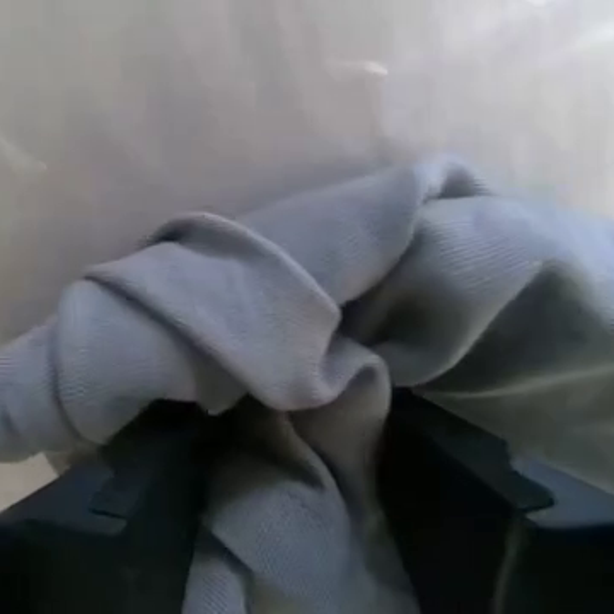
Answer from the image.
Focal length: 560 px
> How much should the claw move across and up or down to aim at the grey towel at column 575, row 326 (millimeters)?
Move the gripper 37 mm right and 26 mm up.
